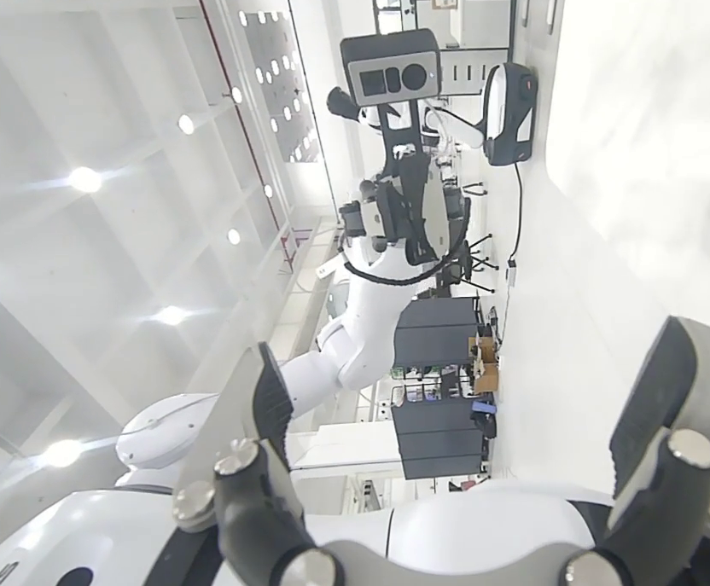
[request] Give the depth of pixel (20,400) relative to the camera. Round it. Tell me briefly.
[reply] It's 4.6 m away.
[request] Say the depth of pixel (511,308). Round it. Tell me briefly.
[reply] 3.7 m or so.
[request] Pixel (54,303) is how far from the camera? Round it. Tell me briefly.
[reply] Depth: 4.7 m.
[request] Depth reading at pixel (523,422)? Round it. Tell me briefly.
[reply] Roughly 3.3 m.
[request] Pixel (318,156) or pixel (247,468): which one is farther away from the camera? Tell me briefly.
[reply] Pixel (318,156) is deeper.
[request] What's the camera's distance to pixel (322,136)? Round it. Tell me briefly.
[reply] It's about 7.0 m away.
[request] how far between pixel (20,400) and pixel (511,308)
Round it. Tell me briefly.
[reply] Looks like 4.9 m.
